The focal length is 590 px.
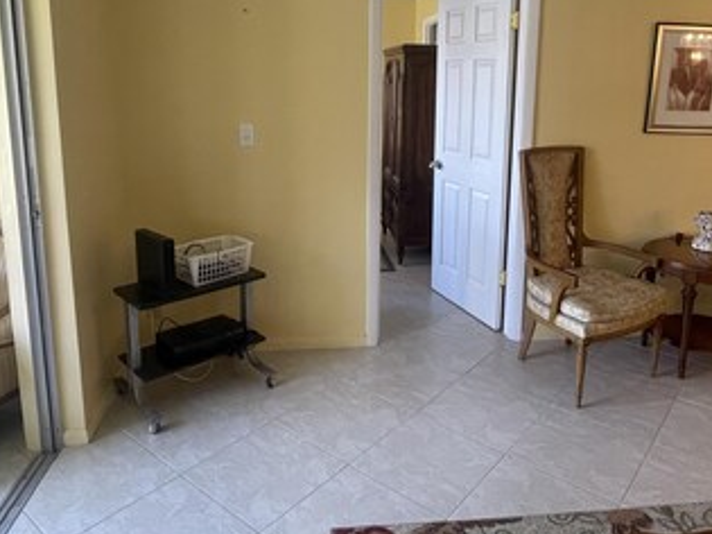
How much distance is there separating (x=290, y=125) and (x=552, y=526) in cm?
204

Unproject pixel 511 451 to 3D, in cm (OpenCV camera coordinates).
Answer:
(64, 72, 251)

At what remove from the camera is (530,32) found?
292cm

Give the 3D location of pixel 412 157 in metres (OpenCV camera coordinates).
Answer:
(0.45, -0.88, 4.54)

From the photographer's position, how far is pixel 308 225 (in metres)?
3.14

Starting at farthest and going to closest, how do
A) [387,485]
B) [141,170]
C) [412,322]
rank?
1. [412,322]
2. [141,170]
3. [387,485]

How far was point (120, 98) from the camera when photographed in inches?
110

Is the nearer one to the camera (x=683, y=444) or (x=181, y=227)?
(x=683, y=444)

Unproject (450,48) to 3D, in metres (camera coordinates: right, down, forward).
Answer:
(0.61, -1.40, 3.57)

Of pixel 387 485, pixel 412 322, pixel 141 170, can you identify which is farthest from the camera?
pixel 412 322

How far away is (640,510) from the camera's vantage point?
2.16m

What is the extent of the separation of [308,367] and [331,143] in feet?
3.77

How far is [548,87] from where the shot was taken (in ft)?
9.92

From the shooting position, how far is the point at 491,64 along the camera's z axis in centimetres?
318

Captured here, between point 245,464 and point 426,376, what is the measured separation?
1016 mm

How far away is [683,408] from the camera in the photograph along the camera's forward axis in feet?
9.10

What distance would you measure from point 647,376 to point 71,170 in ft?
9.29

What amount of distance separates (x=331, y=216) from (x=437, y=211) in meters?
1.17

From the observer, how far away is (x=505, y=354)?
3314mm

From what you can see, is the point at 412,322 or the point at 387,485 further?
the point at 412,322

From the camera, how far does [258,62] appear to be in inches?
112

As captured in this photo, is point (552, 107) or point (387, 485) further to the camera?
point (552, 107)

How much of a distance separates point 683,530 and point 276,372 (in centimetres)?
185
